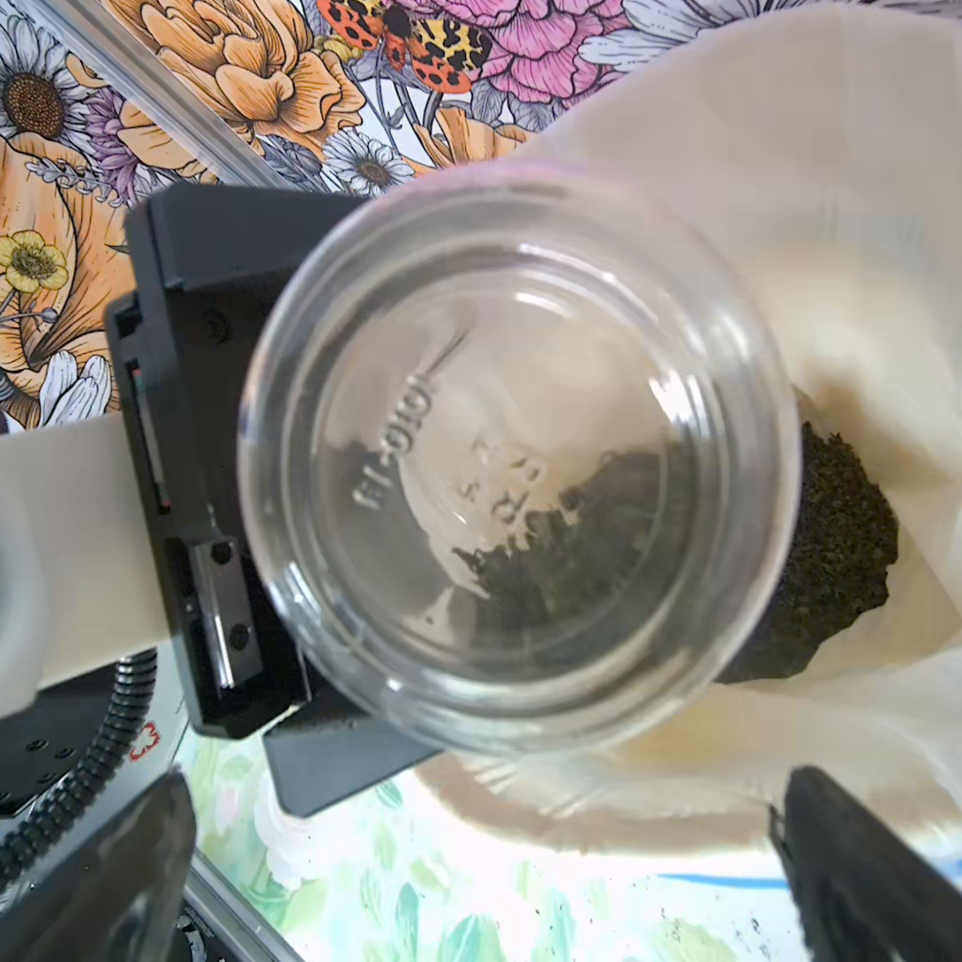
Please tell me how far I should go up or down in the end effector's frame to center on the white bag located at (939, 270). Up 0.046 m
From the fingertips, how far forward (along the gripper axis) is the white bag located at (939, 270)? Approximately 0.170 m
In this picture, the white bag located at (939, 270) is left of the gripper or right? Right
